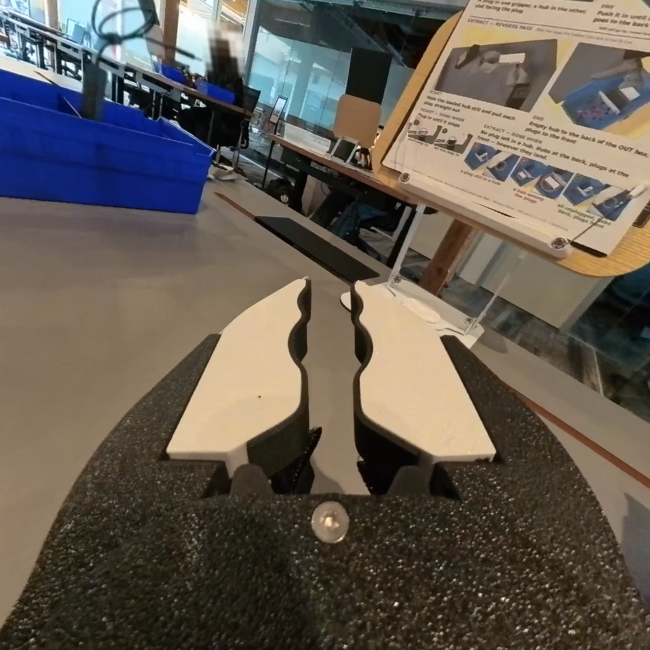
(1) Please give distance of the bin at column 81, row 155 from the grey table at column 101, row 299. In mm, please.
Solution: Just about 218mm.
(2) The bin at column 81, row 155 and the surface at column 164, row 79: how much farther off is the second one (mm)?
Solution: The surface at column 164, row 79 sits 2355mm further back.
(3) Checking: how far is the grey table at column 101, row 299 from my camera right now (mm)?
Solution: 265mm or so.
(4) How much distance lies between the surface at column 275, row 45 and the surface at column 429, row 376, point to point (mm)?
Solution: I'd say 6350mm.
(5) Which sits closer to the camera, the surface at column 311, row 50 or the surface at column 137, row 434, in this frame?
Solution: The surface at column 137, row 434 is closest.
